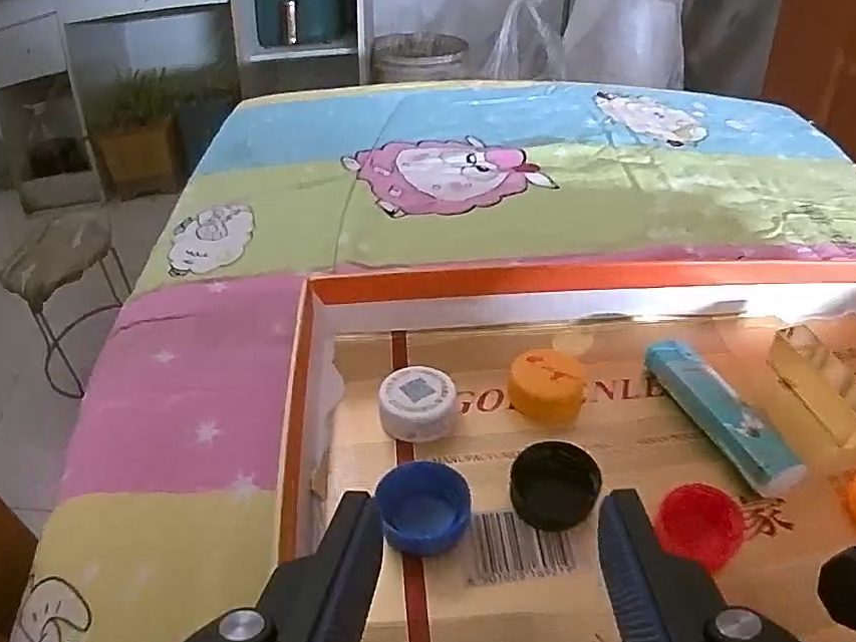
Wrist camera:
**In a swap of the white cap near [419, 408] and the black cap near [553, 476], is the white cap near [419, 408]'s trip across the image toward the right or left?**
right

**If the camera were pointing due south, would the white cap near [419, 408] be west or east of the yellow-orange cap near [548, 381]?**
east

